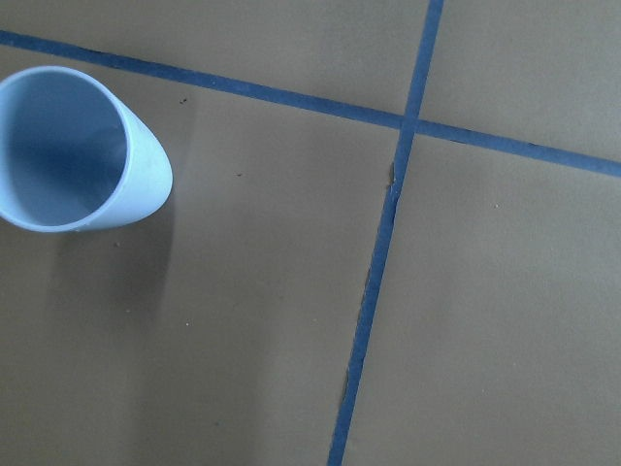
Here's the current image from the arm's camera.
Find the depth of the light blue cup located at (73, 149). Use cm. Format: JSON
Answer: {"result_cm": 28.5}
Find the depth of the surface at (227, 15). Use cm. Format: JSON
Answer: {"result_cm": 31.7}
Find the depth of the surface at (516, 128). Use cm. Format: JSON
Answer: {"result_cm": 31.7}
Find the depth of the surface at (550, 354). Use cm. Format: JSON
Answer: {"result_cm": 31.8}
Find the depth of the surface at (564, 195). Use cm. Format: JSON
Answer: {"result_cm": 31.7}
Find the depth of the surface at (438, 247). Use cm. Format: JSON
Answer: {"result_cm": 31.7}
